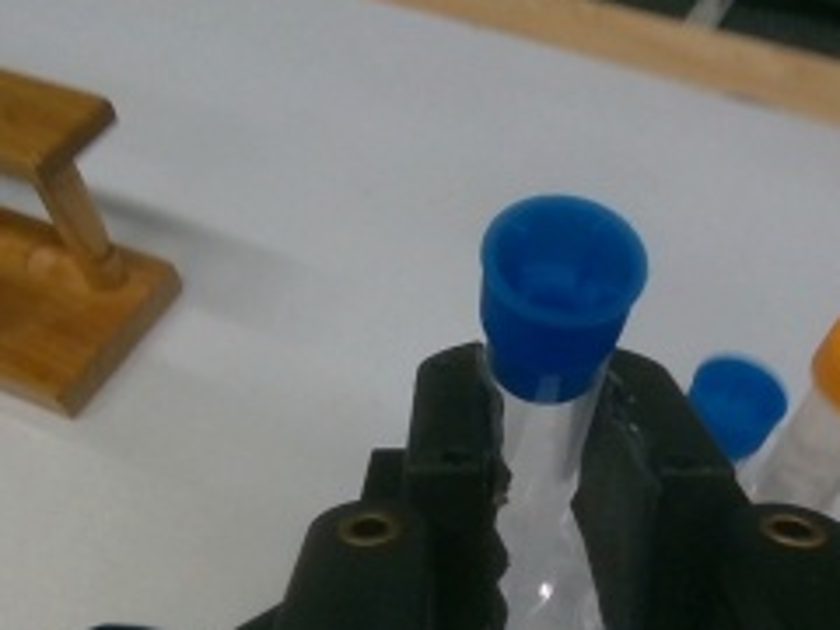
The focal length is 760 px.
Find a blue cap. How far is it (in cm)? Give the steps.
Location: (561, 250)
Edge pixels: (481, 299), (635, 299)
Size in pixels = 635 - 481 = 154 px
True size ≈ 1.4 cm
Depth = focal length × true size / size in pixels = 760 × 1.4 / 154 = 6.9 cm
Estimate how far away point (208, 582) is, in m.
0.228
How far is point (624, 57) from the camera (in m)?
0.441
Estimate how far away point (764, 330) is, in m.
0.292
